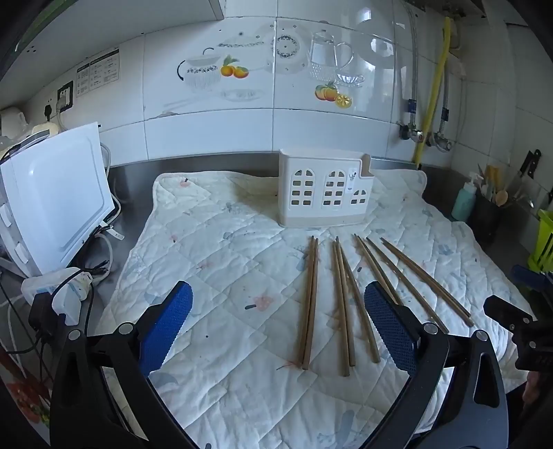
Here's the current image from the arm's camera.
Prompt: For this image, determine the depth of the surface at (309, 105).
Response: 46.0 cm

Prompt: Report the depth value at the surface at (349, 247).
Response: 36.6 cm

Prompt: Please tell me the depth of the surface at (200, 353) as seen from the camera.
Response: 19.0 cm

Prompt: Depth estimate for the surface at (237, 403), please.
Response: 14.6 cm

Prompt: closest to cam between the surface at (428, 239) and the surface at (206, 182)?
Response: the surface at (428, 239)

